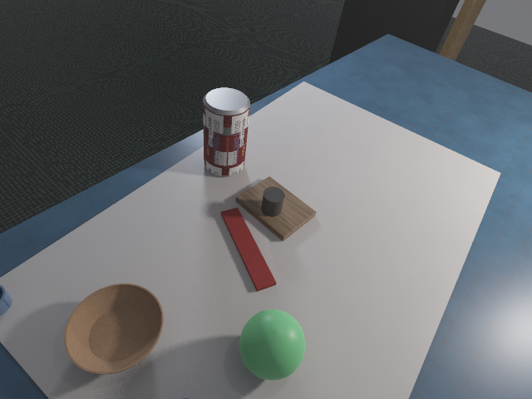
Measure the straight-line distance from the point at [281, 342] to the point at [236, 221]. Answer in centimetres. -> 20 cm
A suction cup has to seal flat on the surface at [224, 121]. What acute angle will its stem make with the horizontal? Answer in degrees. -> 0°
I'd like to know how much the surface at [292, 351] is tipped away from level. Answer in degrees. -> 43°
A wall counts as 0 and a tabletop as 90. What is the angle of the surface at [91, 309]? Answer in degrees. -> 43°
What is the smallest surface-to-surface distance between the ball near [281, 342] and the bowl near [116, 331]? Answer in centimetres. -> 8 cm
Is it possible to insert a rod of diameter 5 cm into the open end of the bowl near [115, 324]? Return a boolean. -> true
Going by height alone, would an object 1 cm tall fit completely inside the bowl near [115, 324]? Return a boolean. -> true
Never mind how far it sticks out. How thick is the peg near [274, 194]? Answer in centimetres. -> 3 cm
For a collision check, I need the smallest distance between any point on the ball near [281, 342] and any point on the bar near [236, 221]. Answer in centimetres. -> 5 cm
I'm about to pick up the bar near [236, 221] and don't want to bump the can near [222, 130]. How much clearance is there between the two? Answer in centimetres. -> 7 cm
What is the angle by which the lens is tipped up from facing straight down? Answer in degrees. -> 43°
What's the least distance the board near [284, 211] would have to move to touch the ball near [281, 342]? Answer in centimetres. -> 12 cm
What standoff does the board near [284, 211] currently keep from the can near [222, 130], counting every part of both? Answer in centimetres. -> 4 cm
